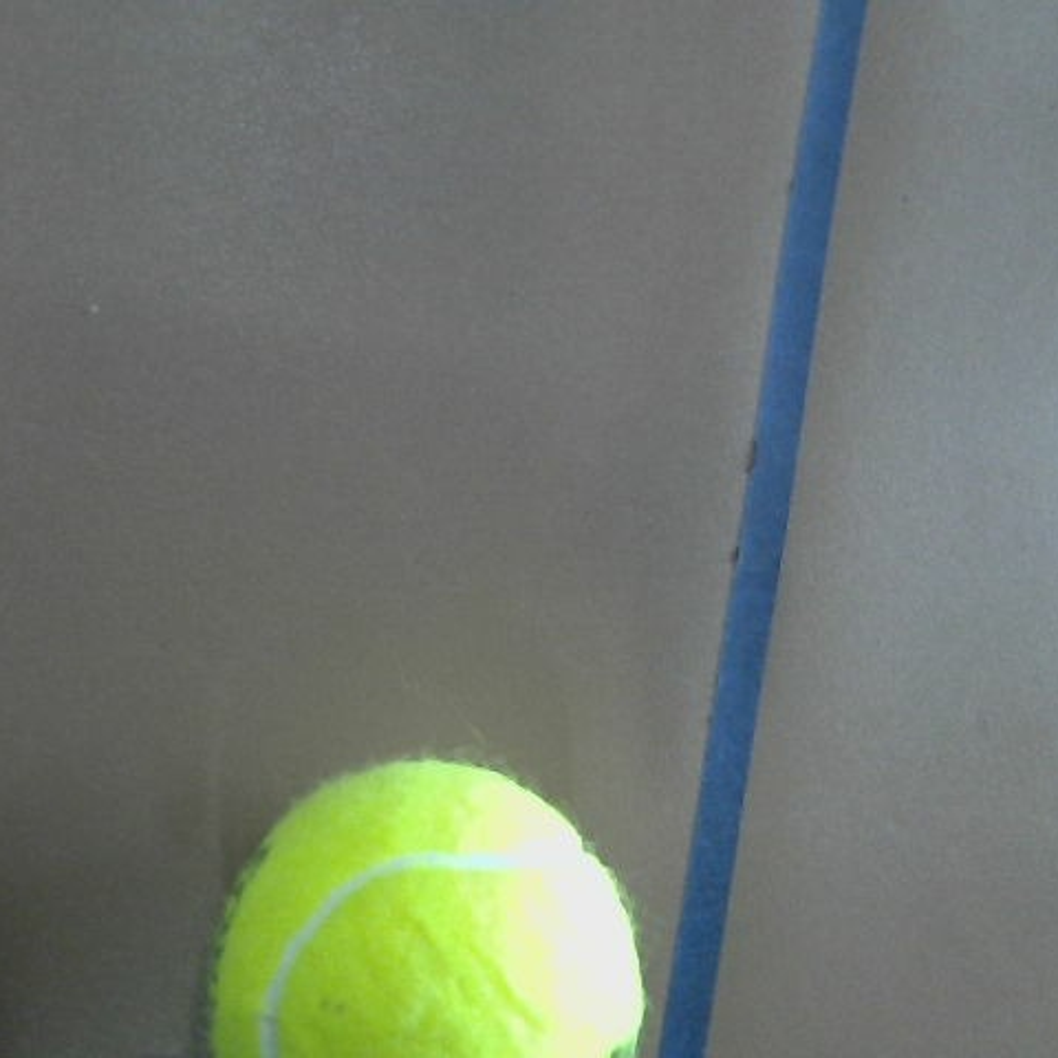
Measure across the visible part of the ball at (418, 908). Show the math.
Real span: about 6.1 cm
Endpoints: (228, 908), (627, 908)
Span in the image = 627 - 228 = 399 px
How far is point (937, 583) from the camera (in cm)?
21.7
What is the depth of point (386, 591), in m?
0.196
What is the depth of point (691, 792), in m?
0.208
